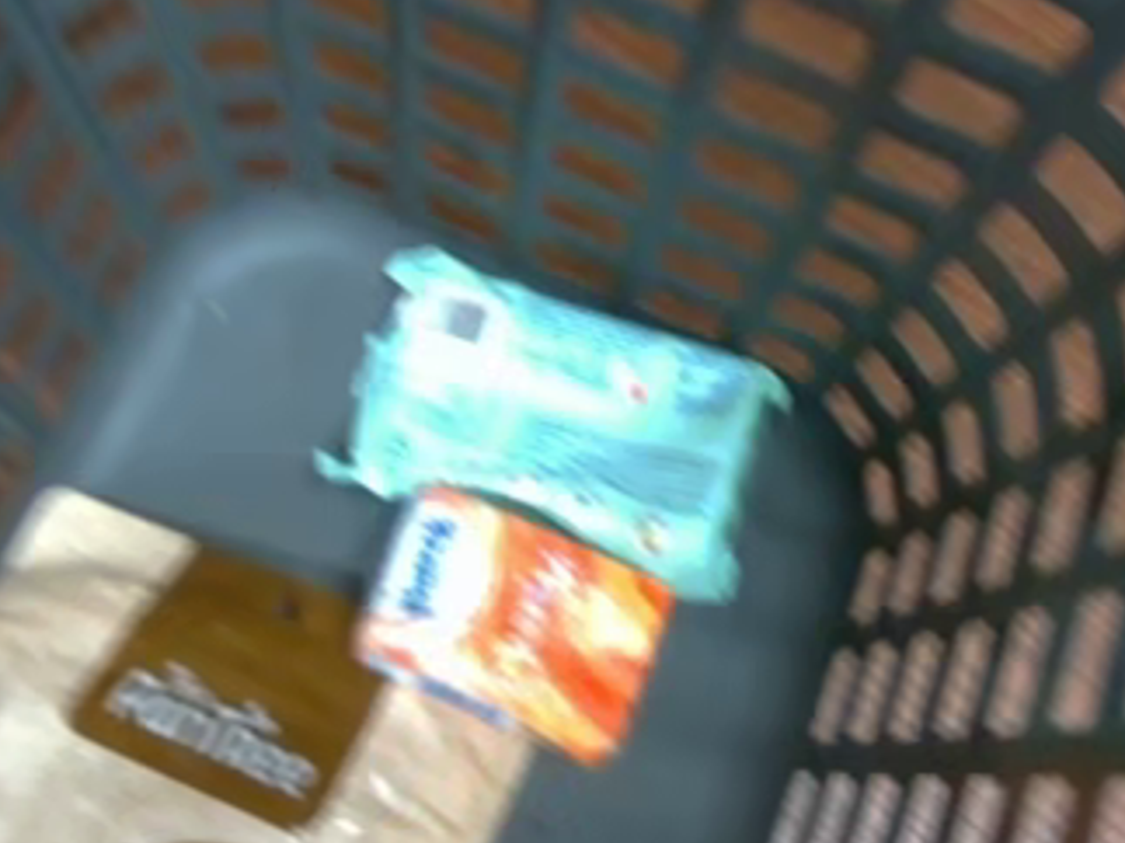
Measured along its longest side, the orange box is about 77 millimetres.
To grasp the orange box, the gripper must open about 52 millimetres.
